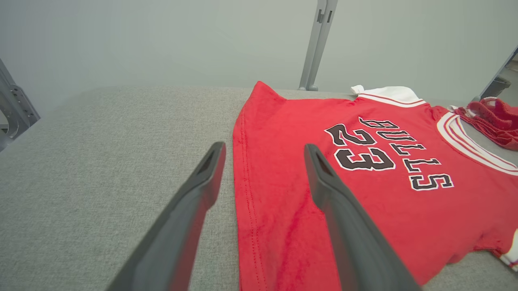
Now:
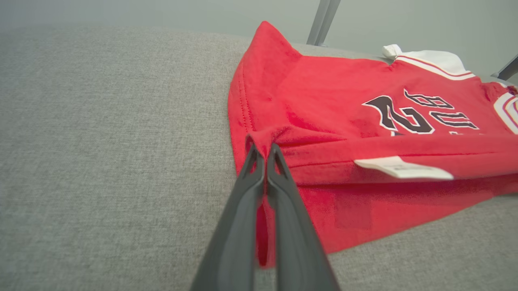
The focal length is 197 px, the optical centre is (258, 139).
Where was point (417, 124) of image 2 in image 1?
[364, 139]
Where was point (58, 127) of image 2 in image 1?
[141, 149]
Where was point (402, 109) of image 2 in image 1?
[354, 130]
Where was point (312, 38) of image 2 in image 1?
[303, 81]
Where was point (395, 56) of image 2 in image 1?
[358, 94]
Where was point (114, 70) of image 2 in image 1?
[167, 116]
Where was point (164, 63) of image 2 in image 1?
[197, 110]
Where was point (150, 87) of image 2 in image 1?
[190, 125]
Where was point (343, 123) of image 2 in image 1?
[311, 140]
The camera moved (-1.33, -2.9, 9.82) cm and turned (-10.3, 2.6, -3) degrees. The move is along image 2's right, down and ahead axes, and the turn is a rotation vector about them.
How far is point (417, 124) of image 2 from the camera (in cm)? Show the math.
Match in image 1: (364, 139)
Lens distortion: small
With the camera's turn undone = (364, 139) rotated by (10.3, -2.6, 3) degrees = (355, 109)
Disparity in x = 355 - 417 = -62 px
Pixels from centre = 355 - 258 = 97 px
Depth = (focal length * move right - pixels from centre * move ahead) / disparity = (197 * (-1.33) - 97 * 9.82) / (-62) = (-262.01 - 952.54) / (-62) = -1214.55 / (-62) = 19.6 cm
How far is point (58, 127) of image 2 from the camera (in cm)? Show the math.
Match in image 1: (141, 149)
Lens distortion: too large to triangulate
Depth ≈ 13.1 cm
